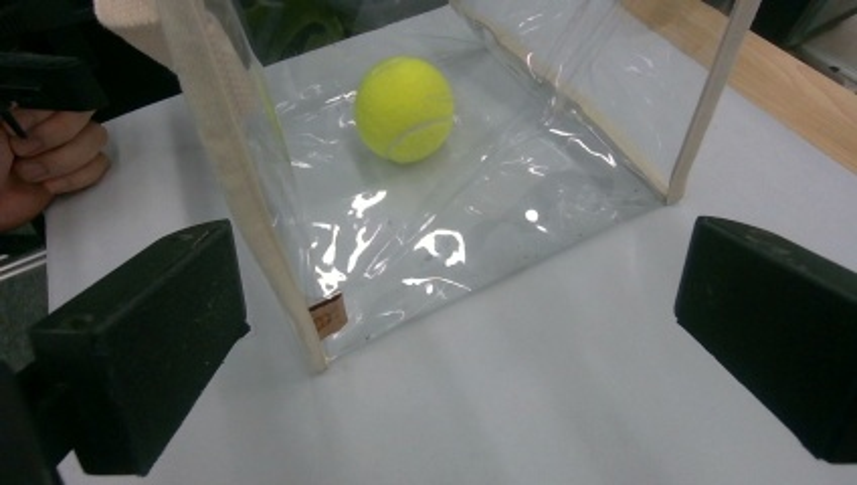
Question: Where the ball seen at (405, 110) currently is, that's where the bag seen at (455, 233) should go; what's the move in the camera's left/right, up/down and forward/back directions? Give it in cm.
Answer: 3.2 cm to the left, 7.5 cm up and 1.3 cm back

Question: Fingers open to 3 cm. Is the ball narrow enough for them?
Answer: Nope

